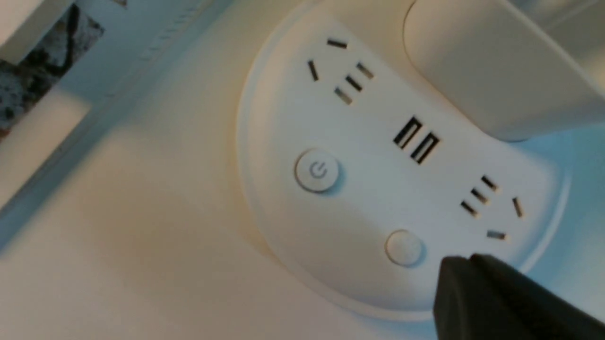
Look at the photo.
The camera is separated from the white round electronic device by 5.9 inches.
